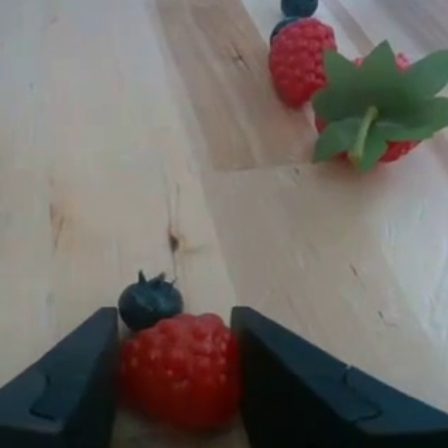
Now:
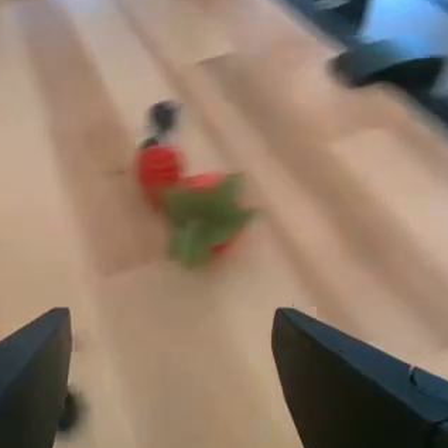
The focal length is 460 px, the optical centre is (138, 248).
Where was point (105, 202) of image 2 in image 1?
[219, 87]
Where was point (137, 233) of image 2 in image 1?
[261, 129]
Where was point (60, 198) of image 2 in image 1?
[160, 73]
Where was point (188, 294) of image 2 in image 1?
[331, 210]
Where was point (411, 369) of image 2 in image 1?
on the gripper
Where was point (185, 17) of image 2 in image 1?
out of view
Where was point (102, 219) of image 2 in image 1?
[215, 105]
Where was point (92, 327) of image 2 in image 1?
[200, 227]
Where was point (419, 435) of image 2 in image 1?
on the gripper
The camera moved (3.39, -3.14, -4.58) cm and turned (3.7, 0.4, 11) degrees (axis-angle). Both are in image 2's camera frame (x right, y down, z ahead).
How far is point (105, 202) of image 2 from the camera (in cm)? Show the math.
In image 1: (219, 87)
Lens distortion: small
Without the rotation = (219, 87) rotated by (-3.7, -0.4, -11) degrees = (185, 108)
Parallax in y = 108 - 202 = -94 px
Pixels from centre = 108 - 248 = -140 px
Depth = (focal length * move down - pixels from centre * move ahead) / parallax = (460 * (-3.14) - (-140) * (-4.58)) / (-94) = (-1444.4 - 641.2) / (-94) = -2085.6 / (-94) = 22.2 cm
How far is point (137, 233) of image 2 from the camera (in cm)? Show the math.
In image 1: (261, 129)
Lens distortion: small
Without the rotation = (261, 129) rotated by (-3.7, -0.4, -11) degrees = (234, 140)
Parallax in x = 234 - 137 = 97 px
Pixels from centre = 234 - 138 = 96 px
Depth = (focal length * move right - pixels from centre * move ahead) / parallax = (460 * 3.39 - 96 * (-4.58)) / 97 = (1559.4 - (-439.68)) / 97 = 1999.08 / 97 = 20.6 cm
